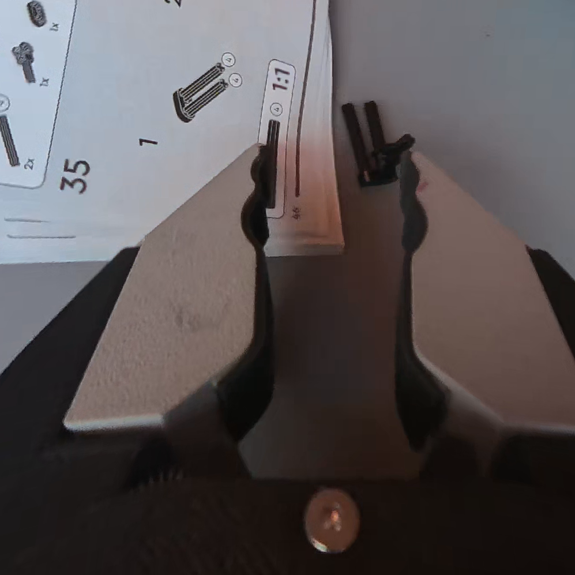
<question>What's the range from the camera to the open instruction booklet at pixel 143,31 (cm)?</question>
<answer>Looks like 12.3 cm.</answer>
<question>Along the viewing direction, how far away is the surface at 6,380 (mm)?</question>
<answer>I'd say 77 mm.</answer>
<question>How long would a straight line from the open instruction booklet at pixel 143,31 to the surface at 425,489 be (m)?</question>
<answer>It's about 0.129 m.</answer>
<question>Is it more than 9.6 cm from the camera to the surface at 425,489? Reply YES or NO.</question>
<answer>NO</answer>
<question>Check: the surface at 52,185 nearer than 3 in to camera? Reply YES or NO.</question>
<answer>NO</answer>
